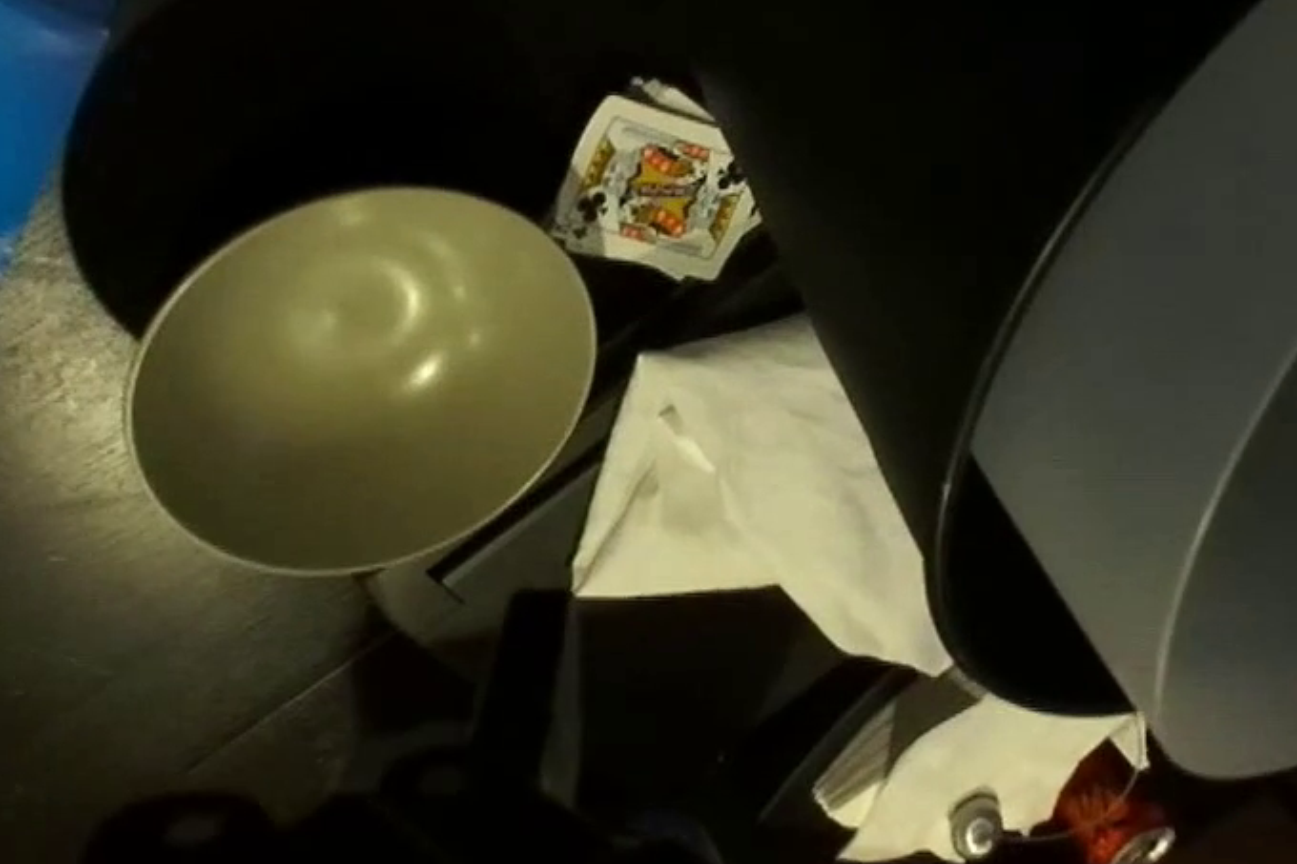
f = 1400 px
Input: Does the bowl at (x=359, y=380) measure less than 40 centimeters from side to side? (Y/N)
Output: Y
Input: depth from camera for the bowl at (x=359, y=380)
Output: Around 54.0 centimeters.
